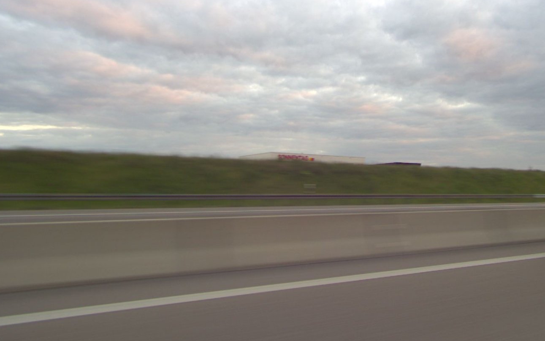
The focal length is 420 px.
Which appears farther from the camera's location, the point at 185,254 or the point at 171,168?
the point at 171,168

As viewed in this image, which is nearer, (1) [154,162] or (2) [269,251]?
(2) [269,251]

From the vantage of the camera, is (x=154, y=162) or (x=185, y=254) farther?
(x=154, y=162)

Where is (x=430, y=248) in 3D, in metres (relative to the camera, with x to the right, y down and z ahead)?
(3.31, 1.55, 8.34)

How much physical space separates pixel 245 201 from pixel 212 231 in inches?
871

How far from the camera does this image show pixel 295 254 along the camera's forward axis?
7.07 meters

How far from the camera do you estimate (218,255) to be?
21.9 ft

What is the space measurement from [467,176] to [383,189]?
13.2 metres

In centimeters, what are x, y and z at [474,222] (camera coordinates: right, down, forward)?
(467, 116, 915)

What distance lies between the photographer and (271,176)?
33.1 meters

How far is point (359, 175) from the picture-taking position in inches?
1453

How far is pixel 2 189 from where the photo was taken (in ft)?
81.5

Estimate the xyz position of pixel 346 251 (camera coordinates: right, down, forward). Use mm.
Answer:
(1367, 1422, 7513)

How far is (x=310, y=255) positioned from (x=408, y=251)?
2.24m

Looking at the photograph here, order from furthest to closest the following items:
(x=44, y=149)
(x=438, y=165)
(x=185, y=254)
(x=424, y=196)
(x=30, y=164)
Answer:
(x=438, y=165) > (x=424, y=196) > (x=44, y=149) > (x=30, y=164) > (x=185, y=254)

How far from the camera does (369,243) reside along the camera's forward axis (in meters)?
7.81

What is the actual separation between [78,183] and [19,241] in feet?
74.1

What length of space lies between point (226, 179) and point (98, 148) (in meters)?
9.09

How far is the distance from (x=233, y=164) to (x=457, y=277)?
27616mm

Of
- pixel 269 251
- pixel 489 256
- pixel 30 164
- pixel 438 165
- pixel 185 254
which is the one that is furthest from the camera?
pixel 438 165

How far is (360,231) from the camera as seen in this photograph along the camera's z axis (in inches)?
308

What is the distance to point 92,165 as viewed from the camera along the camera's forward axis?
2863cm

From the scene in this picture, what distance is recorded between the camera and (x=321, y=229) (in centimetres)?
747
